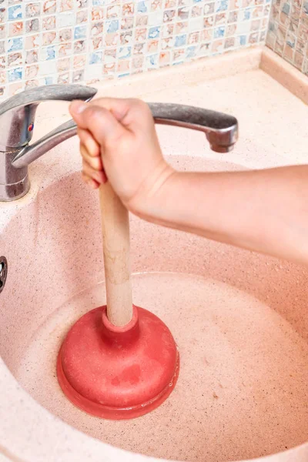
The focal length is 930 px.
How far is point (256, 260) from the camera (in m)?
1.18
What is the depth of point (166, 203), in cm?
80.2
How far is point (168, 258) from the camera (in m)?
1.24
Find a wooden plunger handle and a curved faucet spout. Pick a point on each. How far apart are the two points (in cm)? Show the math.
Wooden plunger handle: pixel (116, 256), depth ≈ 93.4 cm
Curved faucet spout: pixel (161, 115), depth ≈ 84.9 cm
Offset in the image plane ≈ 13.8 cm
Depth offset = 93.4 − 84.9 = 8.5 cm
Distance = √(offset in the image plane² + depth offset²) = √(13.8² + 8.5²) = 16.2 cm
